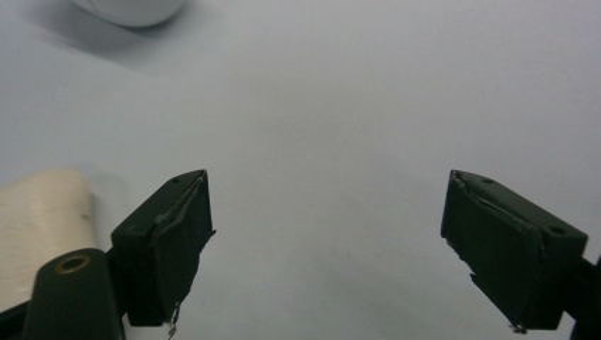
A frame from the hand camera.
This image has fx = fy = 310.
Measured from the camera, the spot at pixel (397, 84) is 8.5 in away.
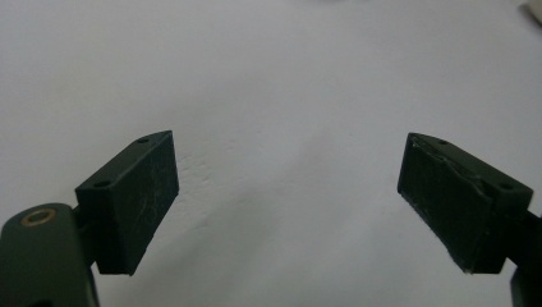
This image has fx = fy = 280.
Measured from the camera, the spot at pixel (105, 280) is 4.7 in away.
